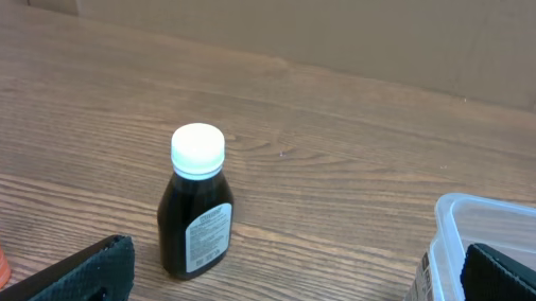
If you crop this photo from the top edge downward, is the white cap at (197, 140) the last of the two to be cut away, compared with the dark bottle at (195, 206)?
no
With image rows numbered from the top starting at zero, is the row number of the dark bottle at (195, 206) smaller than that of the white cap at (197, 140)?
no
